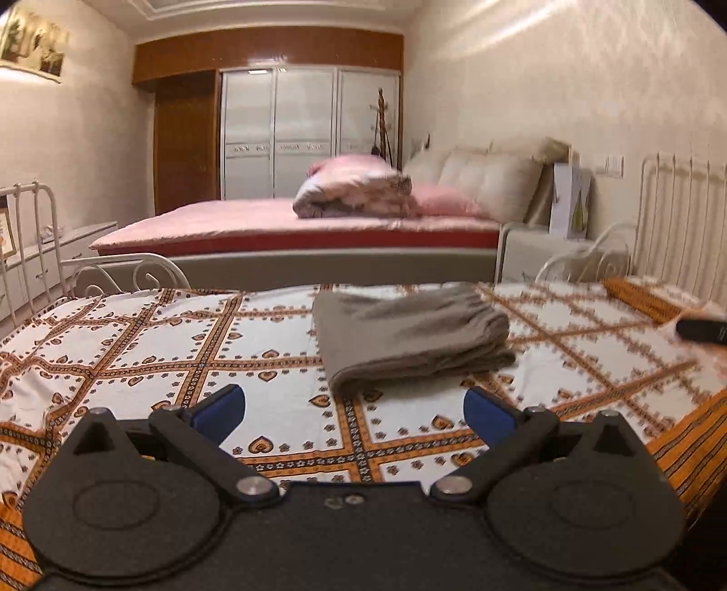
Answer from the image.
Where in the image do you see the pink bed, and how far from the camera (in m)?
Answer:
(296, 223), 1.25 m
Check whether the camera can see a white nightstand.
Answer:
Yes.
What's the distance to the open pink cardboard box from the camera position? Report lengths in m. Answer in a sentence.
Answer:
I can't find the open pink cardboard box in this picture.
Find the wardrobe and give the pixel.
Answer:
(309, 132)
The patterned bedspread at (159, 346) is how far from the camera? Report lengths in m. Answer in a sentence.
Answer:
The z-distance from the camera to the patterned bedspread at (159, 346) is 0.37 m.
